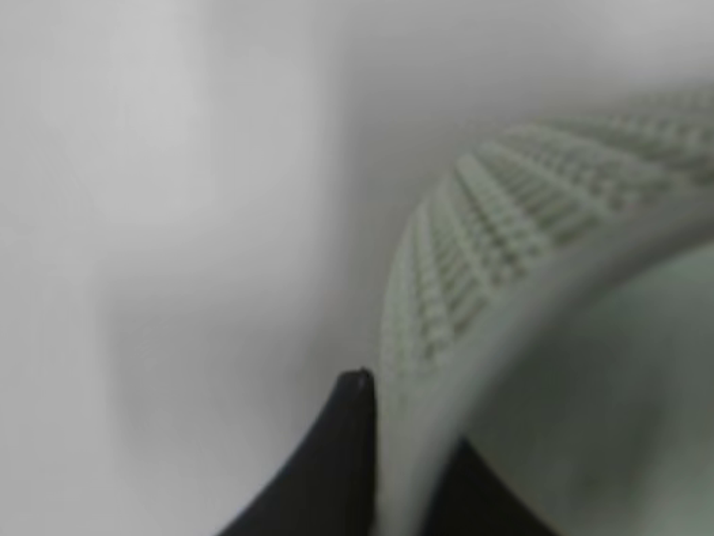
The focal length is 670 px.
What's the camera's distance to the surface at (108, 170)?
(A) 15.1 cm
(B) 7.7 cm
A
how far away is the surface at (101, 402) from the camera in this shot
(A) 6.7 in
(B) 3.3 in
A
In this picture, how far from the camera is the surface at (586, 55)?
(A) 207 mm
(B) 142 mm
B
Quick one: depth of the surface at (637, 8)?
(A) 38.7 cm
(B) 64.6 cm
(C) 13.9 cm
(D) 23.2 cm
C
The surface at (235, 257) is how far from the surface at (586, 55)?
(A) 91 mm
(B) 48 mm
A
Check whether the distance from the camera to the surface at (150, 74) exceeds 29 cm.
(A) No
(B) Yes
A
